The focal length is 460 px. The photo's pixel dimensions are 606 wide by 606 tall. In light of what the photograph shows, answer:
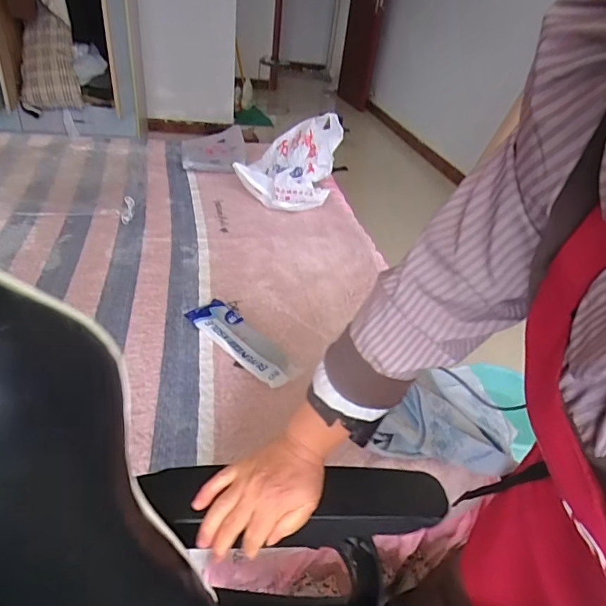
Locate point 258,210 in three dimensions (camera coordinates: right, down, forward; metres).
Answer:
(-0.165, -0.341, 1.681)

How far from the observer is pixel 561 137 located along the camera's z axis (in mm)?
214

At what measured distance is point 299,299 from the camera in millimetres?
1230

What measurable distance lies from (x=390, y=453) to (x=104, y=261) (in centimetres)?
91.7

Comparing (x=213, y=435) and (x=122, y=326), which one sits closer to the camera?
(x=213, y=435)

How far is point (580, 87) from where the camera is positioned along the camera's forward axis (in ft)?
0.677

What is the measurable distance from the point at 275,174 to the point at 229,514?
148.4 cm

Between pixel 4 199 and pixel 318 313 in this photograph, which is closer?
pixel 318 313

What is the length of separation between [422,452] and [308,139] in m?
1.306

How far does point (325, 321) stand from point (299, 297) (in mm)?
141

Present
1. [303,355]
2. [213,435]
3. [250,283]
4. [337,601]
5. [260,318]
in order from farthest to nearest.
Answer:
1. [250,283]
2. [260,318]
3. [303,355]
4. [213,435]
5. [337,601]

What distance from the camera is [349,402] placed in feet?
1.479

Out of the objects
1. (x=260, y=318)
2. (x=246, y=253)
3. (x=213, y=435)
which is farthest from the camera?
(x=246, y=253)

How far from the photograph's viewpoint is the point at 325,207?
1802 millimetres

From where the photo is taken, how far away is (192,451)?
2.543 feet

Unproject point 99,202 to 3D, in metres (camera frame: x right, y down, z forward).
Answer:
(-0.674, -0.332, 1.510)

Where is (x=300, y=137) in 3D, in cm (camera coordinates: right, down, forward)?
(-0.9, -63.5, 175.5)

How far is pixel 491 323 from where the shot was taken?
37.9cm

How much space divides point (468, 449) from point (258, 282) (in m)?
0.695

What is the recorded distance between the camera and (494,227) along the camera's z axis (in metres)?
0.304

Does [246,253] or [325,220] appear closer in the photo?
[246,253]

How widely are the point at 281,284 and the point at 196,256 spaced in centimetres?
28.7

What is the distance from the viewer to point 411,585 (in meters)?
0.960
